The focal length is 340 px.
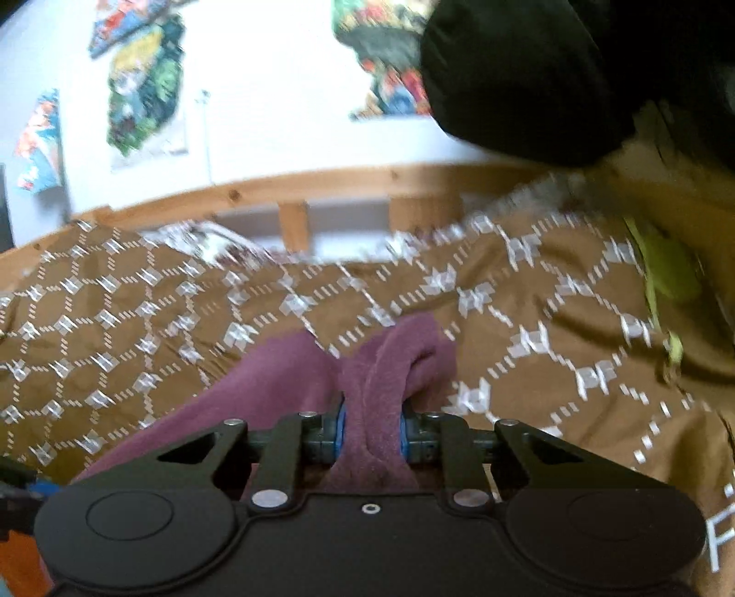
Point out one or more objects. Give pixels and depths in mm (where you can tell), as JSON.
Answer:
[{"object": "purple cloth", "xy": [381, 368]}, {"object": "wooden rail", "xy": [322, 188], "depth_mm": 549}]

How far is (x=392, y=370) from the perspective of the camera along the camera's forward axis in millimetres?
131

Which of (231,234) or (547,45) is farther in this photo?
(231,234)

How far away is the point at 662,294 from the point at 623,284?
0.149 ft

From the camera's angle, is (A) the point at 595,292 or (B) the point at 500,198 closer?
(A) the point at 595,292

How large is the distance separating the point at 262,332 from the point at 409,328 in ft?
0.814

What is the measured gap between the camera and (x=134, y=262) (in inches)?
18.61

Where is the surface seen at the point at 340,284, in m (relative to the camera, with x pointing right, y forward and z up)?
(-0.039, 0.399, 0.037)

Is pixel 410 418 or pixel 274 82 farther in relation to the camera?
pixel 274 82

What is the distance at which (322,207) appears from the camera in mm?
584

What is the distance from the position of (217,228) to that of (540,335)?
1.881 feet

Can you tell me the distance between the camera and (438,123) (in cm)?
32.7

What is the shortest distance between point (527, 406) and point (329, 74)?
0.620 metres

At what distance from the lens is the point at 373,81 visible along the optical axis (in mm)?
517

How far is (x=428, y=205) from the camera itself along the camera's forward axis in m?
0.543

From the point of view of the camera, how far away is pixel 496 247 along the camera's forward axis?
33.0 centimetres

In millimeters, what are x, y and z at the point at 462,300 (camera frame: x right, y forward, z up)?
(89, 333, 16)

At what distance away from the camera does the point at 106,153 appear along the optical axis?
58.9cm
